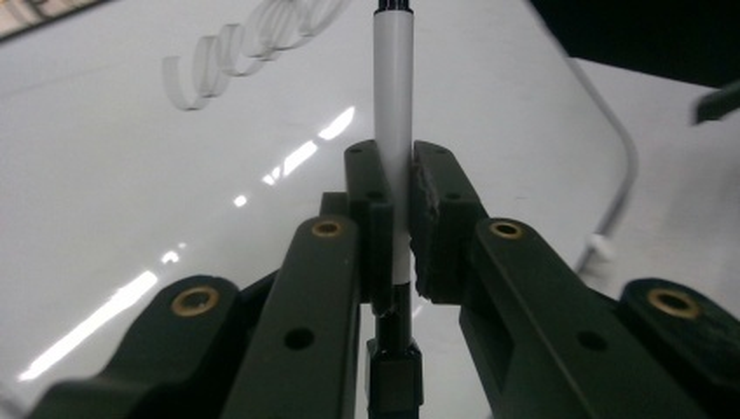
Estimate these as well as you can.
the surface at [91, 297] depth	15.3 centimetres
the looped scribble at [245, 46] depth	20.3 centimetres
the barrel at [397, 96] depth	10.3 centimetres
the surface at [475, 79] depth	26.8 centimetres
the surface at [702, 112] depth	30.1 centimetres
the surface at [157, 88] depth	18.1 centimetres
